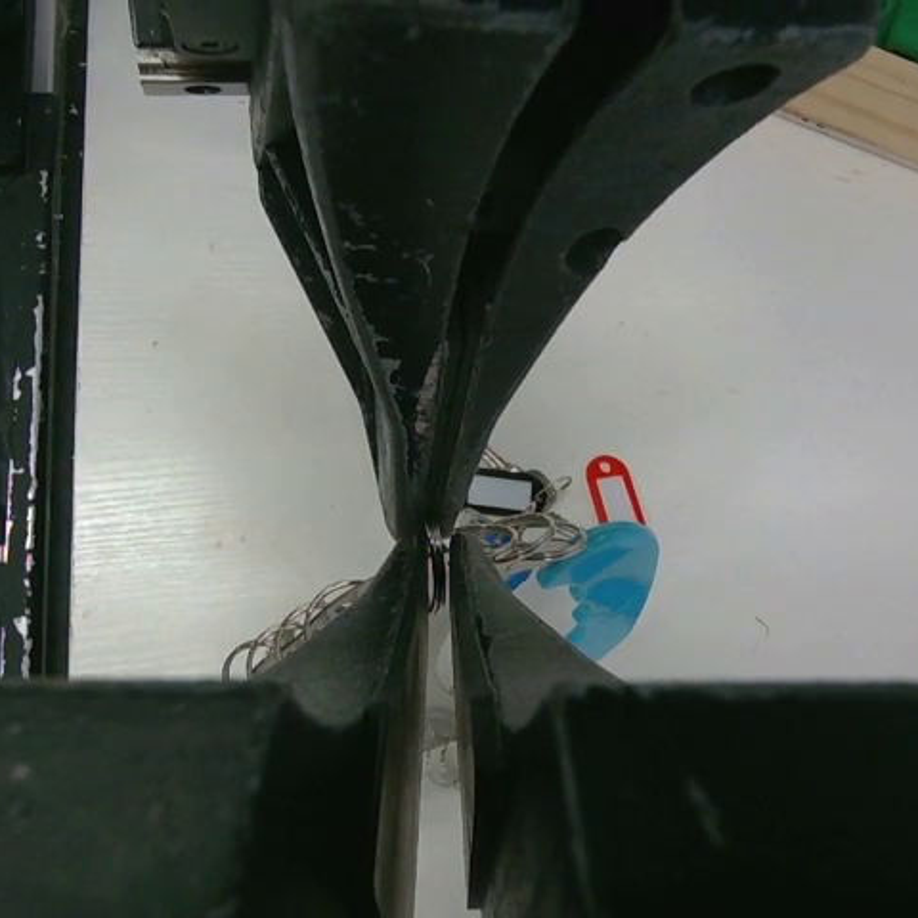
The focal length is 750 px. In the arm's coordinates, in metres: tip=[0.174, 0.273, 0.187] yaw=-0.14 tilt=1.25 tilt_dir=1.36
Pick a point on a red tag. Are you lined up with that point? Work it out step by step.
Red tag: at (612, 492)
Where the gripper would land if lowered vertically: (439, 545)
Error right in the image ≈ 0.121 m
Error up in the image ≈ 0.075 m
Image right, in the arm's axes = (cos(yaw), sin(yaw)) = (cos(-0.14), sin(-0.14)) = (0.990, -0.140)
Image up, in the arm's axes = (-sin(yaw), cos(yaw)) = (0.140, 0.990)
Move = error right * image right + error up * image up = 0.121 * (0.990, -0.140) + 0.075 * (0.140, 0.990) = (0.130, 0.057) m
Target = tip + move = (0.174, 0.273) + (0.130, 0.057) = (0.304, 0.330) m
Distance to move = sqrt(0.130^2 + 0.057^2) = 0.142 m
Lined up (within 0.02 m)? 0.142 >= 0.02, so no
